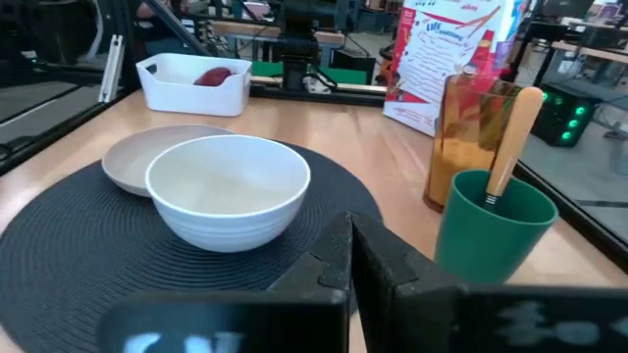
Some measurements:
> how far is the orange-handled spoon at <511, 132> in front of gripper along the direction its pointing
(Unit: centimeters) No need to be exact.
Approx. 17 cm.
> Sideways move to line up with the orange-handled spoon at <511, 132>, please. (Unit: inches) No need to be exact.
Estimate: 6 in to the right.
